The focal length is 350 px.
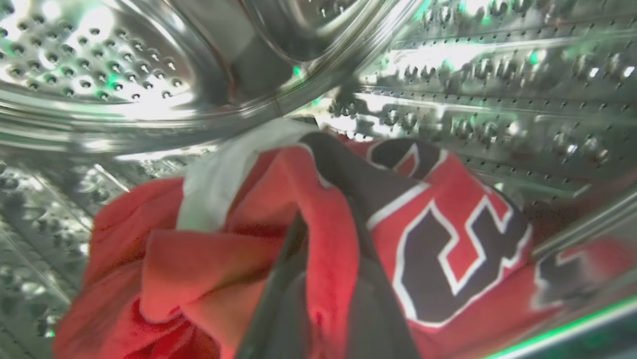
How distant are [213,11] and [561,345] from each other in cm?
33.1

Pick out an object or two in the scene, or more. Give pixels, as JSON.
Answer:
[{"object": "washing machine", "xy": [523, 80]}, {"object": "clothes", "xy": [452, 237]}]

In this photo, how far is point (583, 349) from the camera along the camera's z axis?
0.102 m

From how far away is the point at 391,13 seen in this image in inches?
13.26

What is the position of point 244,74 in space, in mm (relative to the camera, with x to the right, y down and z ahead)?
(-75, -106, 364)

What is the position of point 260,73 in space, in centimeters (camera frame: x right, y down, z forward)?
(-6.0, -10.9, 36.7)

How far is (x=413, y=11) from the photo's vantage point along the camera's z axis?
1.087 ft

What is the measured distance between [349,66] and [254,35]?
9.8 cm

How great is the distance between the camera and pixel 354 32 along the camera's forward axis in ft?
1.158

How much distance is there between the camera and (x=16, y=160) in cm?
27.9

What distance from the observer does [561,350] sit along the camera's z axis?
106 mm

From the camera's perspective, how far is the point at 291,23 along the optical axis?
340 mm

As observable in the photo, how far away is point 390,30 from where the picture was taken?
345mm
